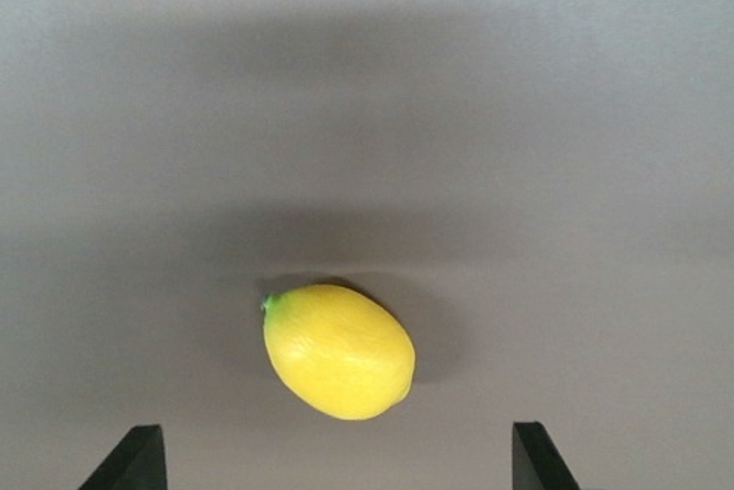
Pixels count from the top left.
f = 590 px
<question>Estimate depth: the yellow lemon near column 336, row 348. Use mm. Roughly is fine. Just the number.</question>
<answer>285</answer>
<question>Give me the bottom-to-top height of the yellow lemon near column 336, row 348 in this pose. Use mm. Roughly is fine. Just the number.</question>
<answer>51</answer>
